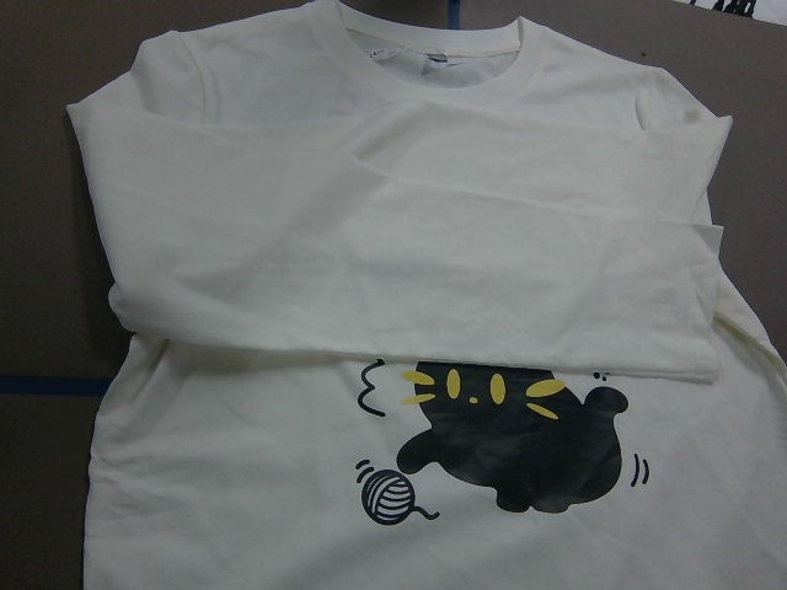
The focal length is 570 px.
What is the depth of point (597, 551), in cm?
35.0
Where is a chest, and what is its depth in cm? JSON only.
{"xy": [368, 245], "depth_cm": 39.1}
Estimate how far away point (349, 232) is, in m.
0.391
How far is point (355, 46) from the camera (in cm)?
45.0
